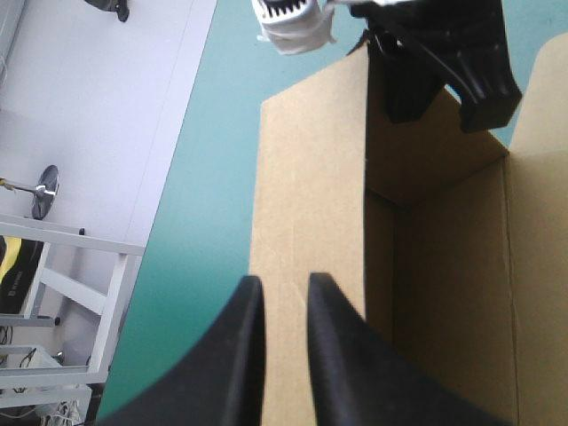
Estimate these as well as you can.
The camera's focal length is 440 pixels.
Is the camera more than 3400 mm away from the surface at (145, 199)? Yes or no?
No
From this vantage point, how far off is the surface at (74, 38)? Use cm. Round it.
413 cm
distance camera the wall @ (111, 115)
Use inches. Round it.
125 in
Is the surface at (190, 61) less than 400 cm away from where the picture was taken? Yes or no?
Yes
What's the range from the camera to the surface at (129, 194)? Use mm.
2709 mm
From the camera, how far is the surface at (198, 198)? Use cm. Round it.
64 cm
